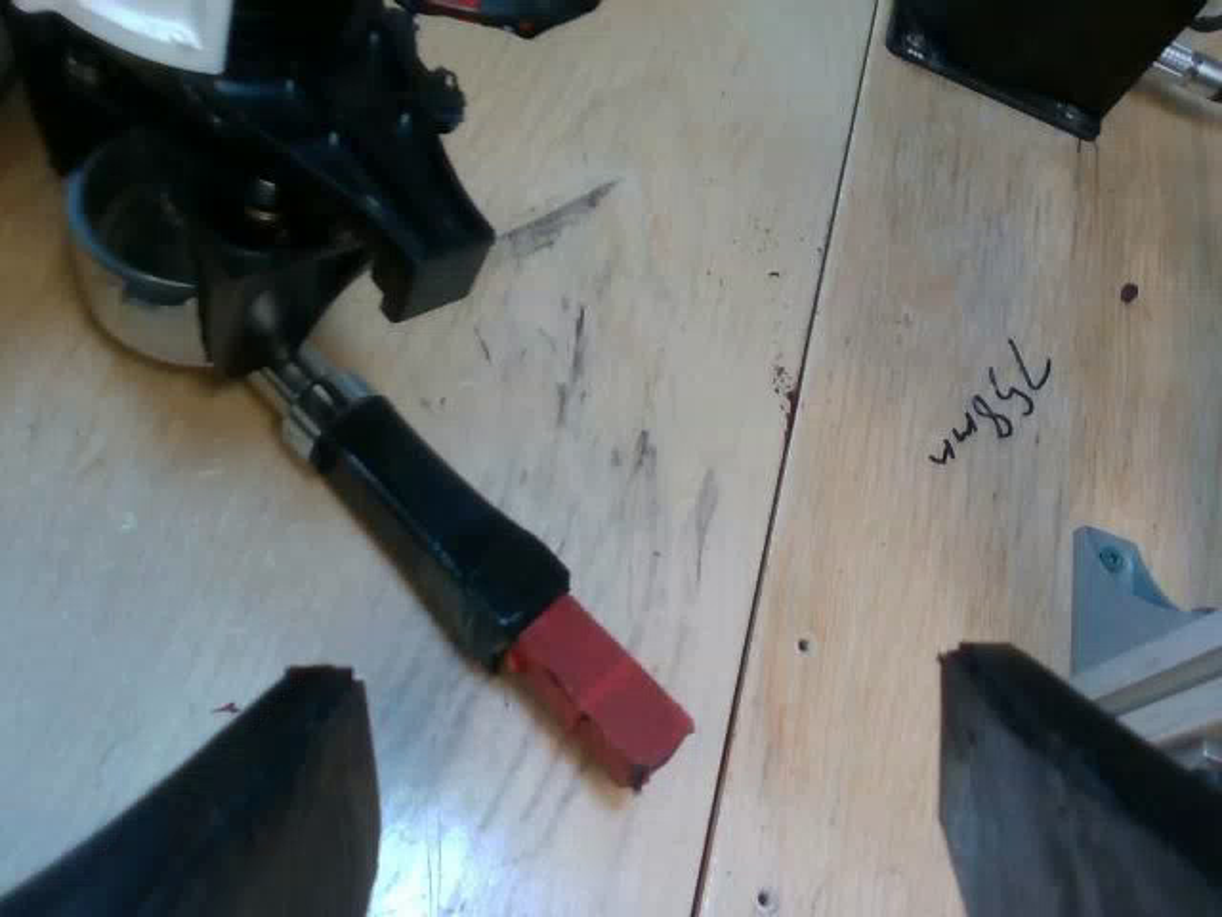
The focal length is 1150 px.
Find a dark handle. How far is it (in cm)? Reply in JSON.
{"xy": [485, 577], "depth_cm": 28.0}
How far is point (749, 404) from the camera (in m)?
0.361
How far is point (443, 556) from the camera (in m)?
0.281
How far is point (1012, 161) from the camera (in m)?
0.448
